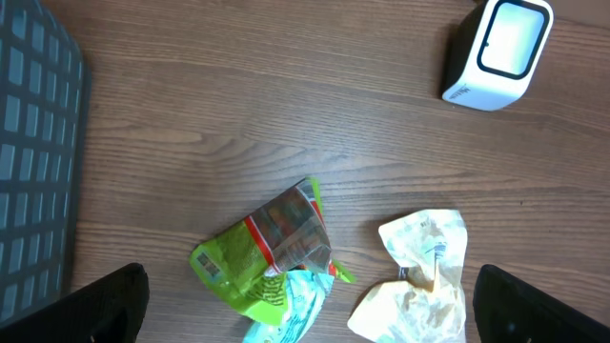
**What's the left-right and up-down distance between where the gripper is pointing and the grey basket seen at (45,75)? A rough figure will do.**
Left by 23 centimetres; up by 3 centimetres

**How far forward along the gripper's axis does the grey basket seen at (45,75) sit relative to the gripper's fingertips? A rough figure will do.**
21 centimetres

